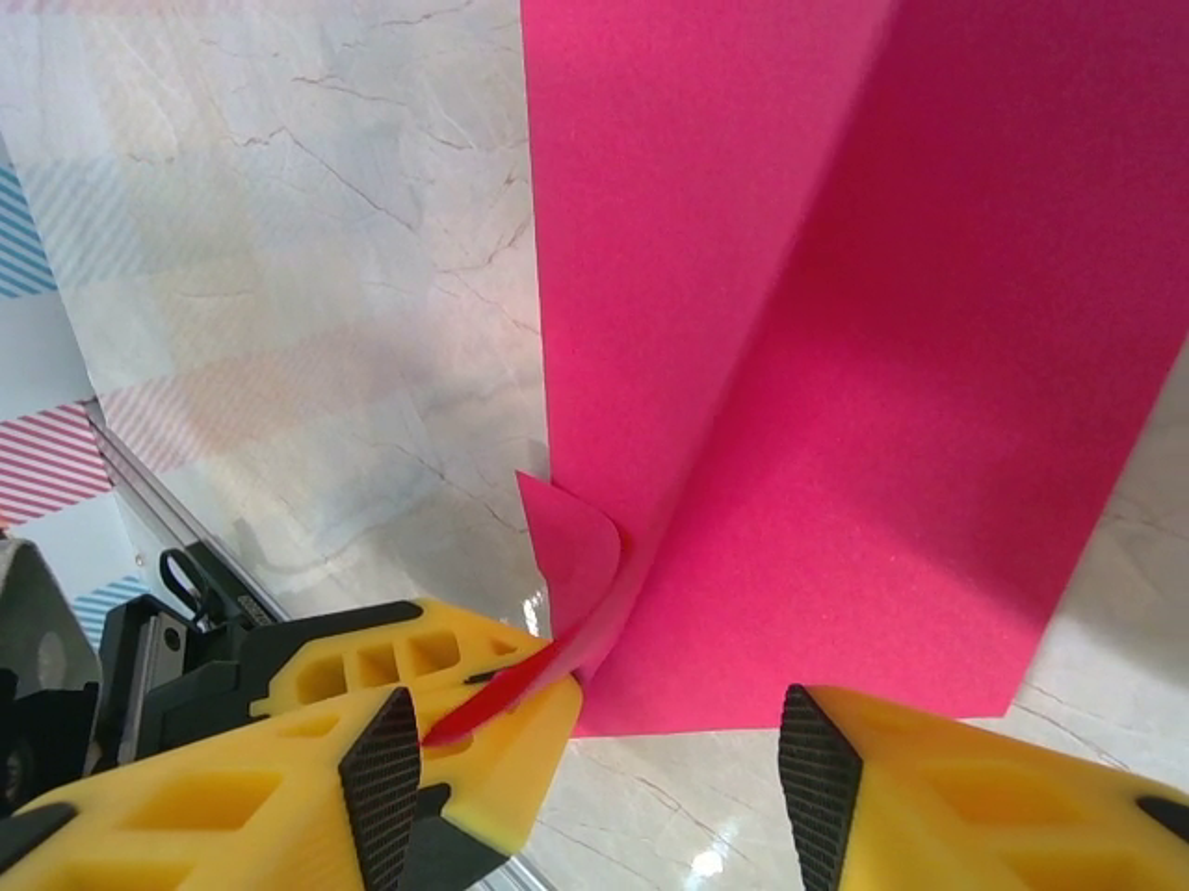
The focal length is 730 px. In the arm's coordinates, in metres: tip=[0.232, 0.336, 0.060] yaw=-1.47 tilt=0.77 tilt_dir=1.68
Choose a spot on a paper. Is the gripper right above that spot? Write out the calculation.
Paper: at (881, 474)
Where the gripper would land: (793, 561)
Offset right in the image ≈ 0.011 m
Offset up in the image ≈ 0.021 m
Image right, in the arm's axes = (cos(yaw), sin(yaw)) = (cos(-1.47), sin(-1.47)) = (0.101, -0.995)
Image up, in the arm's axes = (-sin(yaw), cos(yaw)) = (0.995, 0.101)
Move = offset right * image right + offset up * image up = 0.011 * (0.101, -0.995) + 0.021 * (0.995, 0.101) = (0.022, -0.009) m
Target = tip + move = (0.232, 0.336) + (0.022, -0.009) = (0.254, 0.327) m
Length of the move = sqrt(0.022^2 + (-0.009)^2) = 0.024 m
Lined up (within 0.02 m)? 0.024 >= 0.02, so no
